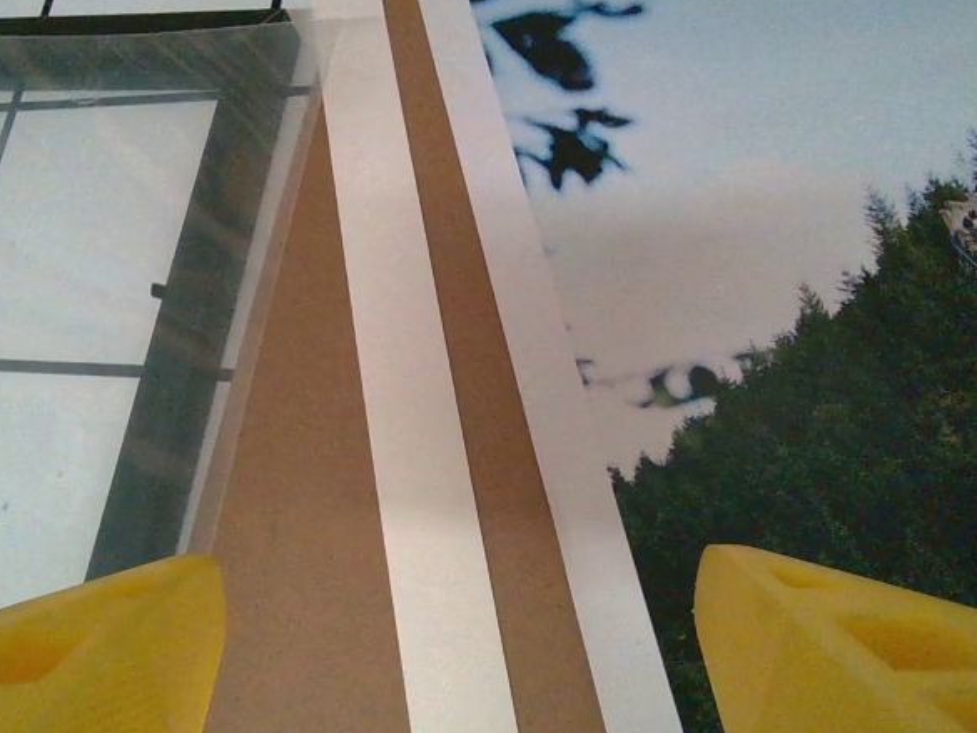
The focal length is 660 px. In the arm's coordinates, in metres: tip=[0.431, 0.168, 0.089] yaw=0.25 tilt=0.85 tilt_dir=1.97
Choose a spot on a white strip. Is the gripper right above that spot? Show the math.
White strip: pixel (607, 595)
Where the gripper would land: (508, 591)
Gap right in the picture ≈ 0.023 m
Gap up in the picture ≈ -0.002 m
Picture right, in the arm's axes = (cos(yaw), sin(yaw)) = (cos(0.25), sin(0.25)) = (0.969, 0.247)
Picture up, in the arm's axes = (-sin(yaw), cos(yaw)) = (-0.247, 0.969)
Move = gap right * picture right + gap up * picture up = 0.023 * (0.969, 0.247) + (-0.002) * (-0.247, 0.969) = (0.023, 0.004) m
Target = tip + move = (0.431, 0.168) + (0.023, 0.004) = (0.454, 0.172) m
Length of the move = sqrt(0.023^2 + 0.004^2) = 0.023 m
Lined up (within 0.02 m)? 0.023 >= 0.02, so no
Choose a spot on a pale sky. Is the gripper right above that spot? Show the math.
Pale sky: pixel (797, 89)
Where the gripper would land: (508, 591)
Gap right in the picture ≈ 0.091 m
Gap up in the picture ≈ 0.133 m
Picture right, in the arm's axes = (cos(yaw), sin(yaw)) = (cos(0.25), sin(0.25)) = (0.969, 0.247)
Picture up, in the arm's axes = (-sin(yaw), cos(yaw)) = (-0.247, 0.969)
Move = gap right * picture right + gap up * picture up = 0.091 * (0.969, 0.247) + 0.133 * (-0.247, 0.969) = (0.055, 0.151) m
Target = tip + move = (0.431, 0.168) + (0.055, 0.151) = (0.486, 0.319) m
Length of the move = sqrt(0.055^2 + 0.151^2) = 0.161 m
Lined up (within 0.02 m)? 0.161 >= 0.02, so no
